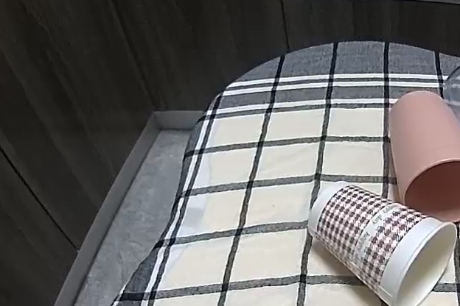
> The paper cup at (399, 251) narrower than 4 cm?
no
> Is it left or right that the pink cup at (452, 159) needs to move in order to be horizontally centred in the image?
left
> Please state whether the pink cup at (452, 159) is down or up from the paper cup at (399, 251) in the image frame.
up
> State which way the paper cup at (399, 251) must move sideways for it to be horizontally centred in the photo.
left
